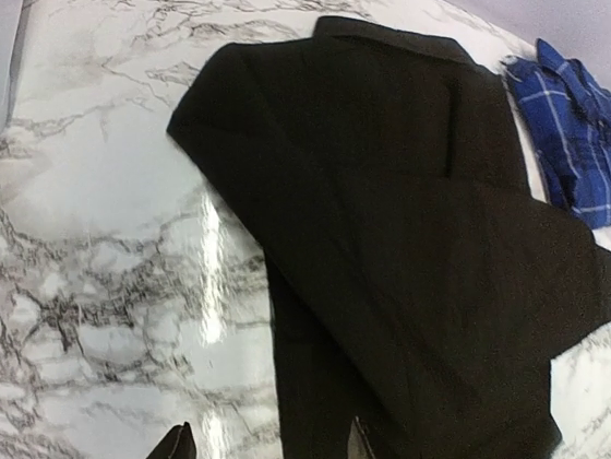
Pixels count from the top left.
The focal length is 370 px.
Trimming one side off the image so that the blue plaid shirt located at (563, 104) stays in, which side goes, the right or left? Return JSON.

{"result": "left"}

Is the statement 'the collar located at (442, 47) is to the right of the gripper, as the camera sees it' false or true? Return JSON.

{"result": "true"}

Compared with the left side of the image, does the right side show less or more of the collar? Return JSON.

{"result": "more"}

If you stood in front of the camera, facing it, which way, left or right, would you turn your head to look straight at the blue plaid shirt located at (563, 104)? Return JSON.

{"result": "left"}

